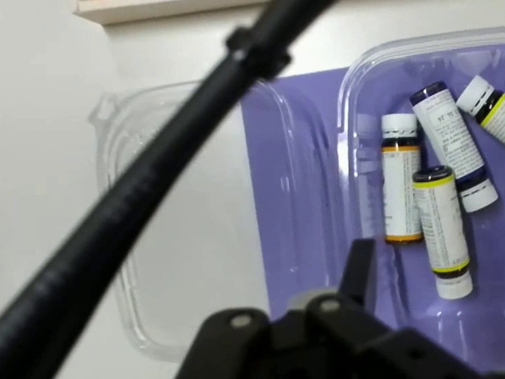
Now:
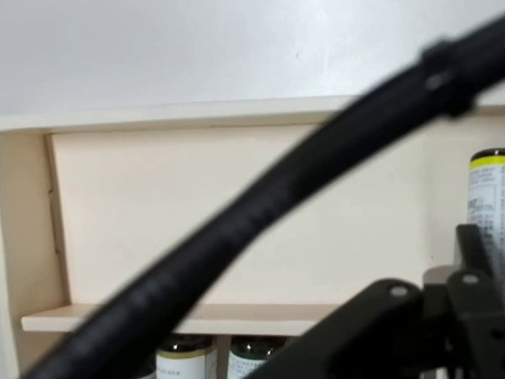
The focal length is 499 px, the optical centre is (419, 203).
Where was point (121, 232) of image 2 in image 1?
out of view
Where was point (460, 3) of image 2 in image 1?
out of view
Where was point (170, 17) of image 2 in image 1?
out of view
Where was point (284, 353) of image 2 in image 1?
on the gripper
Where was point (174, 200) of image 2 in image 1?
out of view
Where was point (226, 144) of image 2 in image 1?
out of view
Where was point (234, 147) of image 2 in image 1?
out of view
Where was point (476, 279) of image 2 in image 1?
on the gripper
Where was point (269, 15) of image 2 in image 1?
out of view
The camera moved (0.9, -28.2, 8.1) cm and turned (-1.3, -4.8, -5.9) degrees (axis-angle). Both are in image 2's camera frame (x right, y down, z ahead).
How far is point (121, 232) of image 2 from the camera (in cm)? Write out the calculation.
Same point in image 1: out of view, so can't triangulate
Depth ≈ 22.9 cm
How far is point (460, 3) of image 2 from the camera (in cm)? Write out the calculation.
Same point in image 1: out of view, so can't triangulate
Depth ≈ 20.1 cm
